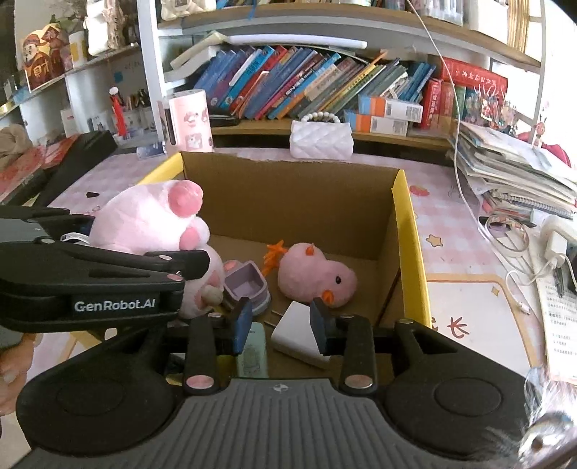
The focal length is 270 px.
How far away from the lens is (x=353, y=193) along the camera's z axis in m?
0.256

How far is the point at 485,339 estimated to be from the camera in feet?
0.680

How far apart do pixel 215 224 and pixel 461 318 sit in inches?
12.39

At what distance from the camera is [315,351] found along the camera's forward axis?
20.0 cm

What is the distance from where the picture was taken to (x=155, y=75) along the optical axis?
1.659 ft

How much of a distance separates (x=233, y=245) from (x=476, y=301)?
0.307 m

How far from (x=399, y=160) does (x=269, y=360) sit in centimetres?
50.0

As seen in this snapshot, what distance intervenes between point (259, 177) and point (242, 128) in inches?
15.41

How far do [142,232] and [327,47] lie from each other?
595mm

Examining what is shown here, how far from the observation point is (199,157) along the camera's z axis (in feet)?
0.917

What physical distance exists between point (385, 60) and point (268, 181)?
1.647 ft

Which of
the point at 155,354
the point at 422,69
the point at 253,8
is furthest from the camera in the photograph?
the point at 422,69

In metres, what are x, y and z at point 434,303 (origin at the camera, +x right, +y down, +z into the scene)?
(0.170, 0.070, 0.252)

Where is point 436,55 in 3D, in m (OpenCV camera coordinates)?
(0.413, -0.481, 0.490)

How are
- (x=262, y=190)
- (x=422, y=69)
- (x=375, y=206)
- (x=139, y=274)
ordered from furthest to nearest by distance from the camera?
(x=422, y=69) → (x=262, y=190) → (x=375, y=206) → (x=139, y=274)

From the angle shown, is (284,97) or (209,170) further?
(284,97)

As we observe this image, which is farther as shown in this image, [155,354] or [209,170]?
[209,170]

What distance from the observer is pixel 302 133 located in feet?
1.663

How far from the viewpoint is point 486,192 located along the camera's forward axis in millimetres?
372

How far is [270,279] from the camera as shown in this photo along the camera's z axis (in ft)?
0.918

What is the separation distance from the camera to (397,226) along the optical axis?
200 mm

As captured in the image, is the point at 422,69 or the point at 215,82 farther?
the point at 215,82

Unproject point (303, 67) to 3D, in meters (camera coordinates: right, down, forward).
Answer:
(0.060, -0.400, 0.534)
